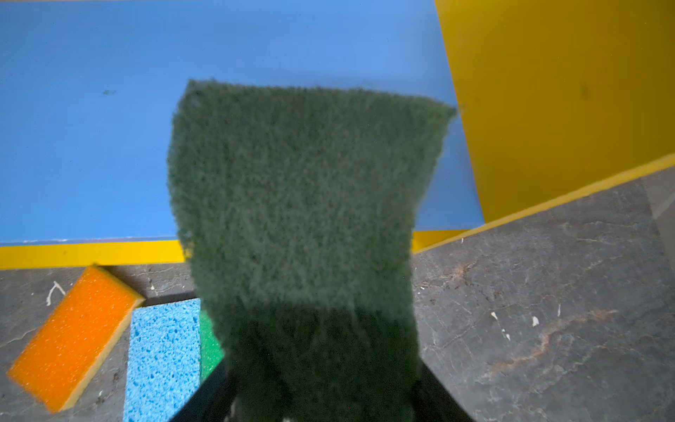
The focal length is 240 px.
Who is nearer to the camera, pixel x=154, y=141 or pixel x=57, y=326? pixel x=154, y=141
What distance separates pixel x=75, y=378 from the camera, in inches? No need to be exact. 9 in
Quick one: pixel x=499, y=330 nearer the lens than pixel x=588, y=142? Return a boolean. false
